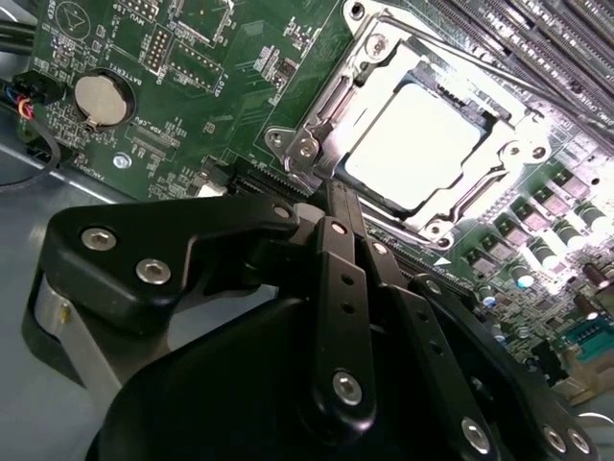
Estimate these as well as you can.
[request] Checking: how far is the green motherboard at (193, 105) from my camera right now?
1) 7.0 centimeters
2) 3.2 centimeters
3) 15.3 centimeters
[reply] 3
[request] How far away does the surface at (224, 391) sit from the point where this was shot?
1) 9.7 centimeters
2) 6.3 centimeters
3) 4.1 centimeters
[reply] 2
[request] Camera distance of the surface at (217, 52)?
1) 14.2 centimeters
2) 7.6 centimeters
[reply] 1
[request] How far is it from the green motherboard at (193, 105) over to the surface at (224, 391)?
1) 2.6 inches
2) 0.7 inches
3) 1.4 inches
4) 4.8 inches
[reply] 4
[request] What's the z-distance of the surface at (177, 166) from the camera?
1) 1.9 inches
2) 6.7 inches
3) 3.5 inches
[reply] 2
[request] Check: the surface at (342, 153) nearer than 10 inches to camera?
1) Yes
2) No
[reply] 1
